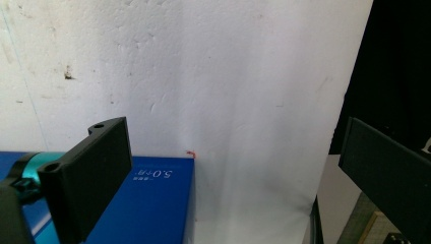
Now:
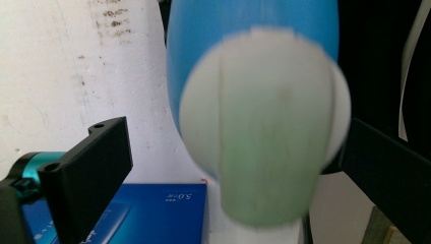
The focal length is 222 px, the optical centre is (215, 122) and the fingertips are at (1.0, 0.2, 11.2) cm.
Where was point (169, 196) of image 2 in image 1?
[139, 173]
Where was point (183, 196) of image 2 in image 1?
[160, 174]
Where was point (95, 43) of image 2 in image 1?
out of view
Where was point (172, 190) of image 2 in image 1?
[145, 165]
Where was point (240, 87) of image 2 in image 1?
out of view
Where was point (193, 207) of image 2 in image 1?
[176, 189]
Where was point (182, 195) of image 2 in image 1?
[159, 172]
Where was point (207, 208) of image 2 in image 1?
[194, 191]
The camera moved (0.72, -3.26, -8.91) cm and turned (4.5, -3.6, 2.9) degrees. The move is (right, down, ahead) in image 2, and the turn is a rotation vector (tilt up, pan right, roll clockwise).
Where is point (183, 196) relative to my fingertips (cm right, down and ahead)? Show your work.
Match in image 1: (160, 174)
Lens distortion: small
With the camera's turn undone = (160, 174) rotated by (-4.5, 3.6, -2.9) degrees = (177, 194)
Disparity in x = 177 - 183 = -6 px, too small to triangulate
Depth ≈ 29.5 cm
Right of the camera ≈ -4.3 cm
Down from the camera ≈ 10.0 cm
From the fingertips = (right, down, depth) - fingertips = (-4.3, 10.0, 29.5) - (1.0, 0.2, 11.2) = (-5.3, 9.8, 18.3) cm
Between the fingers? no
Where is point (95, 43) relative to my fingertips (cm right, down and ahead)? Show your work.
Match in image 1: out of view, so can't triangulate
Depth ≈ 26.0 cm
Right of the camera ≈ -14.3 cm
Down from the camera ≈ -9.4 cm
From the fingertips = (right, down, depth) - fingertips = (-14.3, -9.4, 26.0) - (1.0, 0.2, 11.2) = (-15.3, -9.6, 14.8) cm
Between the fingers? no
